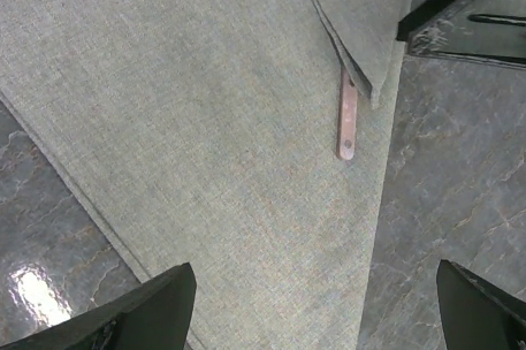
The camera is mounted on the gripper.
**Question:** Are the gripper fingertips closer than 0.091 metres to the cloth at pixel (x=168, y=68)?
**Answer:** no

